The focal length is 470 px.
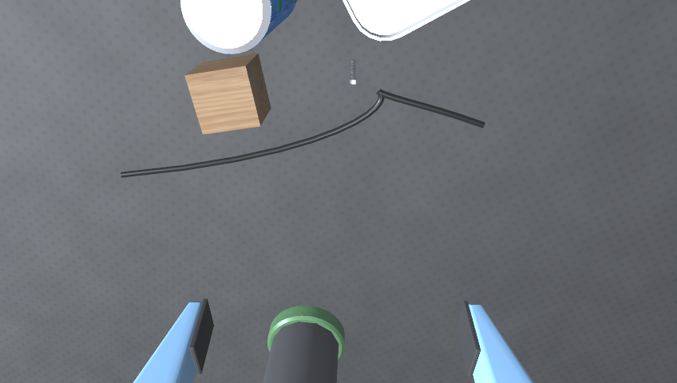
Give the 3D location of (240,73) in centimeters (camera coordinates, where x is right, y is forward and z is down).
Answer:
(-7.7, 37.1, -9.3)

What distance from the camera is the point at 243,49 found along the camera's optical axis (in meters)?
0.283

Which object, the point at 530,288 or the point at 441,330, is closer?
the point at 530,288

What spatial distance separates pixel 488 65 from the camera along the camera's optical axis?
0.409 metres

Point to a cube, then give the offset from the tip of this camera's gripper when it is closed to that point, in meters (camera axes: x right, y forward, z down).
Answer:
(229, 93), offset (-0.087, 0.250, -0.112)

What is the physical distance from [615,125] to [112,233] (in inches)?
20.18

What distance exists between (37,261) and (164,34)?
31.0cm

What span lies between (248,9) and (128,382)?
54.2 centimetres

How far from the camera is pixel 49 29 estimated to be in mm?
413

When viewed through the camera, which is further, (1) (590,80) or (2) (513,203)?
(2) (513,203)

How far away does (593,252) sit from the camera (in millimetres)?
491

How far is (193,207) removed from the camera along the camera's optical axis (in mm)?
489

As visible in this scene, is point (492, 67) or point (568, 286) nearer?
point (492, 67)

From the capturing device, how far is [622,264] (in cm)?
49.6

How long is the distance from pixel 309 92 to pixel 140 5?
0.523 feet

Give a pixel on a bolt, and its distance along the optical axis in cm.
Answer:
[354,73], 41.3 cm

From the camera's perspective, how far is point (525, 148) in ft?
1.451

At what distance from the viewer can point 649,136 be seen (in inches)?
16.98

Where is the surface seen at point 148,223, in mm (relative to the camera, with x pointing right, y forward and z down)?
(-201, 500, 33)
